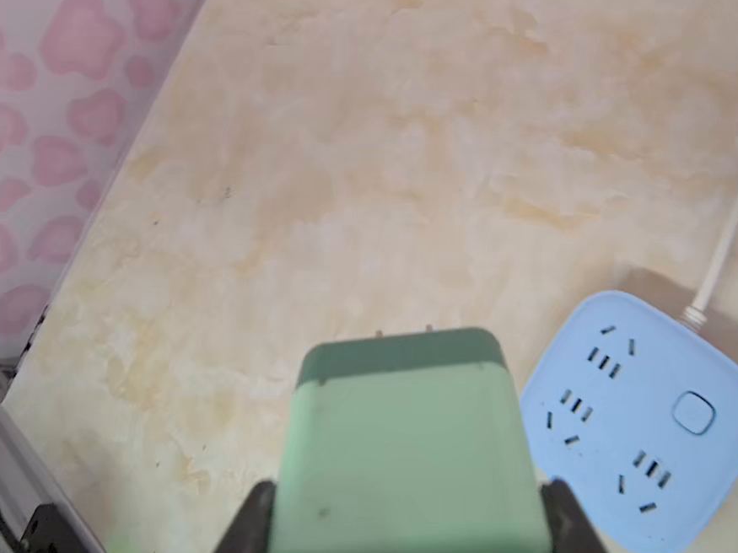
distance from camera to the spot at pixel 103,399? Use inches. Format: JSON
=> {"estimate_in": 21}
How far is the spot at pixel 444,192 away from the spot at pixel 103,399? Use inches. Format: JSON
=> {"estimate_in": 14}
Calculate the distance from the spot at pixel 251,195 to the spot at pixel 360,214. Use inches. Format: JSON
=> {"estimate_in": 5}
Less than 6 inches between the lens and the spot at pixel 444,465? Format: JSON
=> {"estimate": true}
